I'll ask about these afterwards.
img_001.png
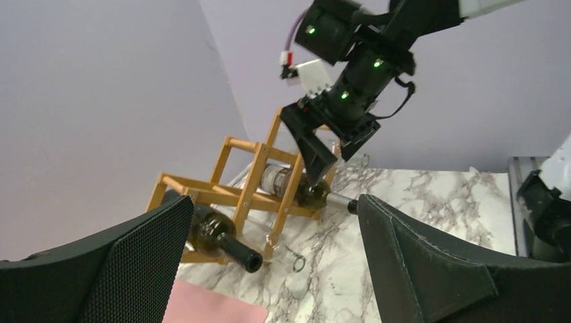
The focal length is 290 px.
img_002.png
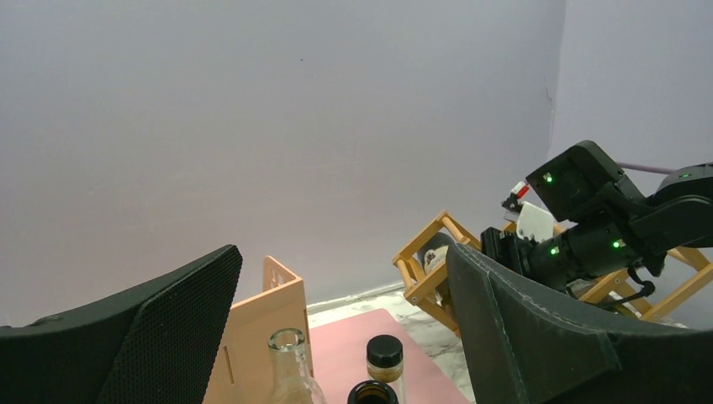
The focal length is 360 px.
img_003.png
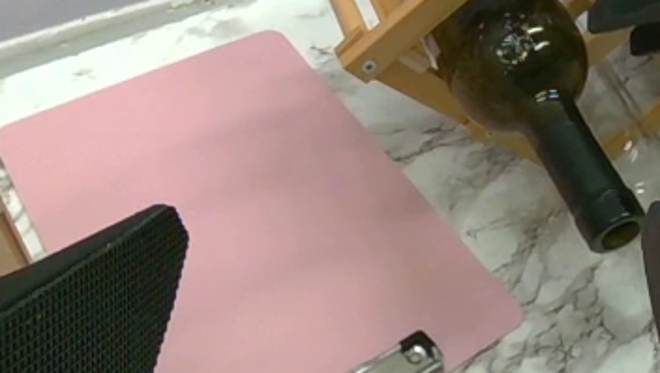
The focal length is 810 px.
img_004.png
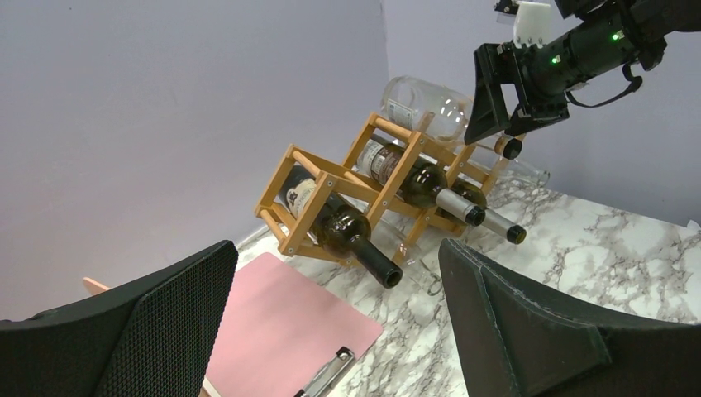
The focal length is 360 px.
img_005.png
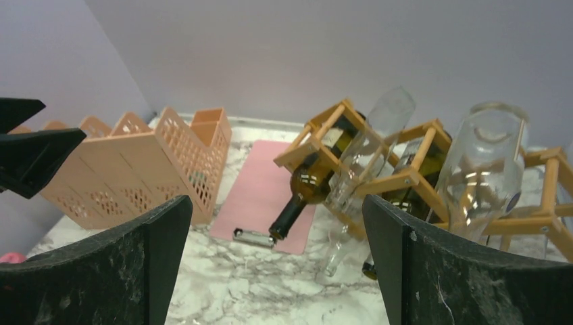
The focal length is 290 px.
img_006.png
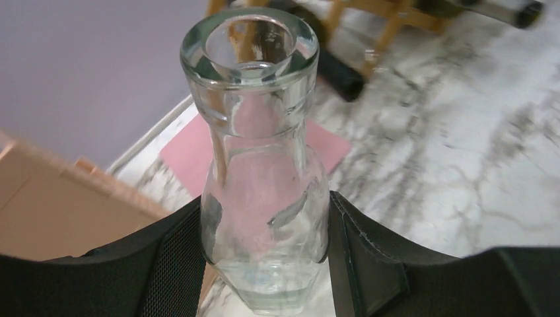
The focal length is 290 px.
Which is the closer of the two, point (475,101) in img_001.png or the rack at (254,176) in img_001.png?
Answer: Looking at point (475,101) in img_001.png and the rack at (254,176) in img_001.png, the camera sits closer to the rack at (254,176) in img_001.png.
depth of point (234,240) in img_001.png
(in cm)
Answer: The camera sees point (234,240) in img_001.png at a depth of 43.7 cm.
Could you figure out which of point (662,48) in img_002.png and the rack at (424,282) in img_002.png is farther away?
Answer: Between point (662,48) in img_002.png and the rack at (424,282) in img_002.png, the one lying at greater depth is point (662,48) in img_002.png.
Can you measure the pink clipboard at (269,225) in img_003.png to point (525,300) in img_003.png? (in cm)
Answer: In the real scene, the pink clipboard at (269,225) in img_003.png and point (525,300) in img_003.png are separated by 16.9 cm, point to point.
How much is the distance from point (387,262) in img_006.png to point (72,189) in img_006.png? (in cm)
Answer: Taking depth into account, point (387,262) in img_006.png and point (72,189) in img_006.png are 23.8 cm apart.
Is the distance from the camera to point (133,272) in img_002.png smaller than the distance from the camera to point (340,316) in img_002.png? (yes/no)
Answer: yes
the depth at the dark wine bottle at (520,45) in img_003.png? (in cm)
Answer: In camera coordinates, the dark wine bottle at (520,45) in img_003.png has a depth of 38.6 cm.
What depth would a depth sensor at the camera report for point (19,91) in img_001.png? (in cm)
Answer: The image puts point (19,91) in img_001.png at a depth of 50.6 cm.
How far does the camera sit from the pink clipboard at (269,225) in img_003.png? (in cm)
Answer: The pink clipboard at (269,225) in img_003.png appears at a camera distance of 53.2 cm.
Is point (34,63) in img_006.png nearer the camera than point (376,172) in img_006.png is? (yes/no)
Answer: no
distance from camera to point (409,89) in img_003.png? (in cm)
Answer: The z-distance from the camera to point (409,89) in img_003.png is 43.5 cm.
